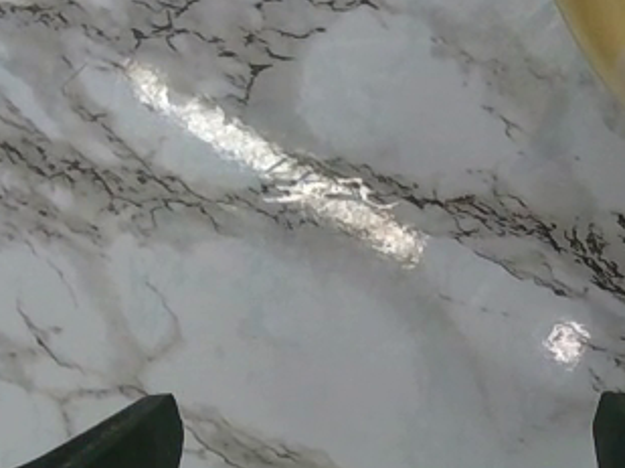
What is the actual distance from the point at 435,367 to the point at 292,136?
3.21 inches

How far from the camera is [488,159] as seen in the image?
0.716ft

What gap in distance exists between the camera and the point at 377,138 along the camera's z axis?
232 millimetres

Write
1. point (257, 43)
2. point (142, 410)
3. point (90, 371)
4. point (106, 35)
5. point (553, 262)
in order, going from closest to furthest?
point (142, 410) → point (553, 262) → point (257, 43) → point (106, 35) → point (90, 371)

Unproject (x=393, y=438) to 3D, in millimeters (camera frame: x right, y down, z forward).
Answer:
(26, 65, 248)

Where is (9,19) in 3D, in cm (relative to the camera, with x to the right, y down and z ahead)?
(-9.8, -6.9, 28.1)

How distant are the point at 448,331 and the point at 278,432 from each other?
0.073 metres

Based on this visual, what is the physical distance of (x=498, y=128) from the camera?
216 millimetres

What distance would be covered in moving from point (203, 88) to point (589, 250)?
0.126 metres

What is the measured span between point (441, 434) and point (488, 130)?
0.094 m

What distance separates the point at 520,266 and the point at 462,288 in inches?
0.74

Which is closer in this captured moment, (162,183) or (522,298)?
(522,298)

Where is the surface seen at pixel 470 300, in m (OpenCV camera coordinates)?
(0.046, 0.019, 0.228)

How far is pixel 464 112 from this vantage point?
21.9 cm

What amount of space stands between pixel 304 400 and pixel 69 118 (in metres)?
0.121

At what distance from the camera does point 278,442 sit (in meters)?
0.268

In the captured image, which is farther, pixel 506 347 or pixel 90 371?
pixel 90 371

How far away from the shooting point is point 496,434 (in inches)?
9.14

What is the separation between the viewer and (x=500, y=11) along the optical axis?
21.0cm

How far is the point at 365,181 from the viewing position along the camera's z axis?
0.774 ft

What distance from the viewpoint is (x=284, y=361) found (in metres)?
0.260

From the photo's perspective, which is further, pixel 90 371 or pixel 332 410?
pixel 90 371

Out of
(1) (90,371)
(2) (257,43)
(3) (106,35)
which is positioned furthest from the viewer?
(1) (90,371)
